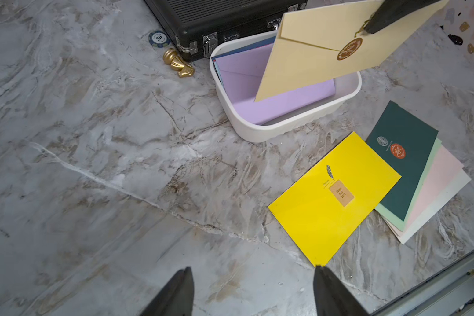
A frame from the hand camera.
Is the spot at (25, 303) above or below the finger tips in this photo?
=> Below
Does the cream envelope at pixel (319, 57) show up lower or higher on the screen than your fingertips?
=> Higher
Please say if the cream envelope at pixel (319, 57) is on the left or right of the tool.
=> Right
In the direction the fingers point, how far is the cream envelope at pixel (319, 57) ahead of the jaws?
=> 0.186 m
